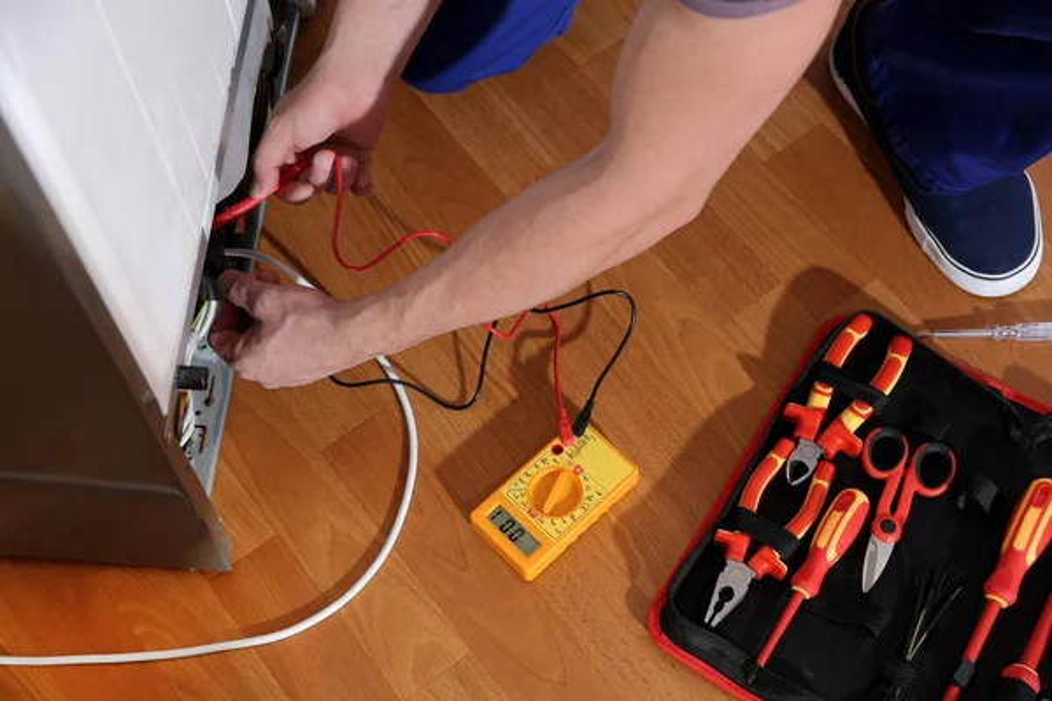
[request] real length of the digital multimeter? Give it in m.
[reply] It measures roughly 0.13 m.
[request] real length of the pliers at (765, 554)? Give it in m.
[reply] It measures roughly 0.16 m.
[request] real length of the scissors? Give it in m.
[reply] It measures roughly 0.13 m.
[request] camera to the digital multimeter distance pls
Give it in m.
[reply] Around 1.52 m.
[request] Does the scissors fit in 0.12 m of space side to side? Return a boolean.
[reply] true
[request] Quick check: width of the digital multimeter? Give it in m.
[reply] Around 0.07 m, I'd say.
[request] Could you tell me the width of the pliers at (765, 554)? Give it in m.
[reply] It's about 0.07 m across.
